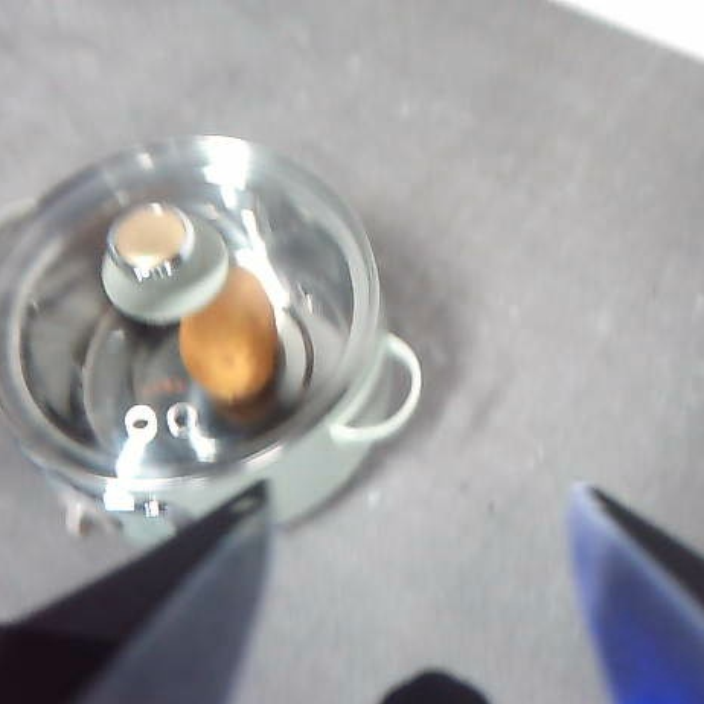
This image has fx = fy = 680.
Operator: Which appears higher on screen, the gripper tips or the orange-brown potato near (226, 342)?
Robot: the orange-brown potato near (226, 342)
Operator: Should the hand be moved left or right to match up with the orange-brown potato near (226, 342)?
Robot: left
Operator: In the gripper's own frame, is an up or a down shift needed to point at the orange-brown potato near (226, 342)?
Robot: down
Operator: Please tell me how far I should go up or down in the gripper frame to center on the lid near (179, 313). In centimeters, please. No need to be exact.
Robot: down: 4 cm
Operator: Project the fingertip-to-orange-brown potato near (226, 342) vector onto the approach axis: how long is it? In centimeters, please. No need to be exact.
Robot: about 31 cm
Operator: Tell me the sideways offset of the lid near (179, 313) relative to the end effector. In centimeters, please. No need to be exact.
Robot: left: 14 cm
